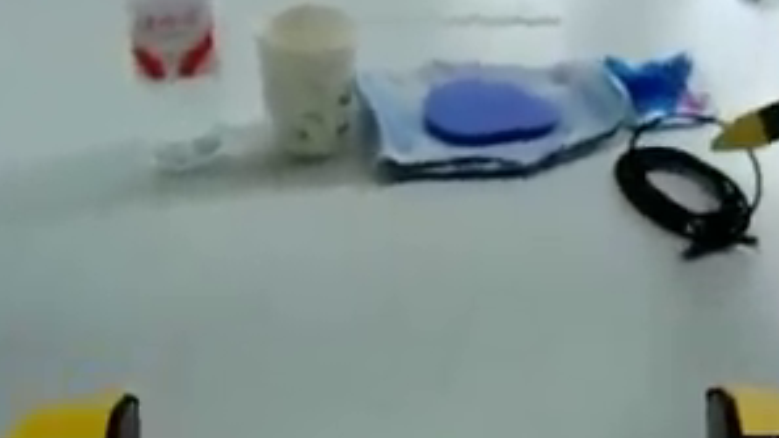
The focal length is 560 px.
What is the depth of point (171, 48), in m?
0.277
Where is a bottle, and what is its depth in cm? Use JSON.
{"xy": [174, 40], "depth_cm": 27.5}
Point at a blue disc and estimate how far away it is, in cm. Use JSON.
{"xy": [465, 108], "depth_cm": 40.5}
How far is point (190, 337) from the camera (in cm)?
23.3
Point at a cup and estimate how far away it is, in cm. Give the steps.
Location: (318, 127)
Opposite edges: (306, 6), (306, 158)
Apparent span = 158 - 6 = 152 px
True span ~ 9.9 cm
Distance from the camera = focal length * true span / apparent span = 560 * 9.9 / 152 = 36.5 cm
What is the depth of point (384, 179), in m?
0.346
